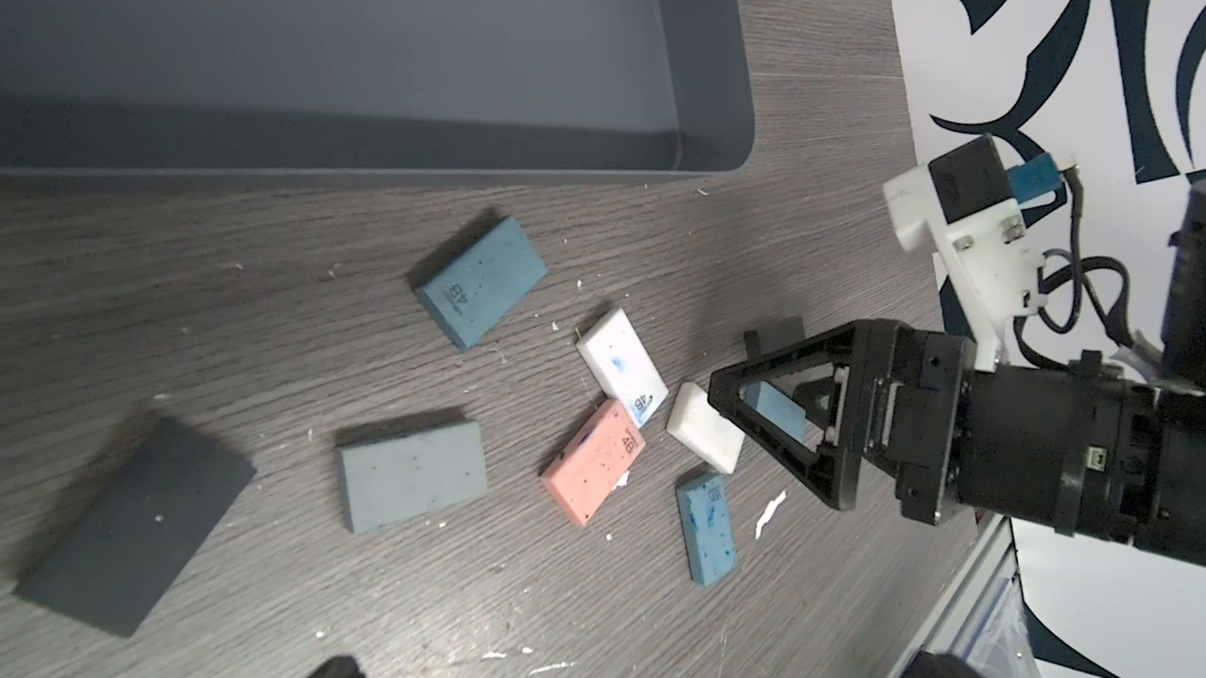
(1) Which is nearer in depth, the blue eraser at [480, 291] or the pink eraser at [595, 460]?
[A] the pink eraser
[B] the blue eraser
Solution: B
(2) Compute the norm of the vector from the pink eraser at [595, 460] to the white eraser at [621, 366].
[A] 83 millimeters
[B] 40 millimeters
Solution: B
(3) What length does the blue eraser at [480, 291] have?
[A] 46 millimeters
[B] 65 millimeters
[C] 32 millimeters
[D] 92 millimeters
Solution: A
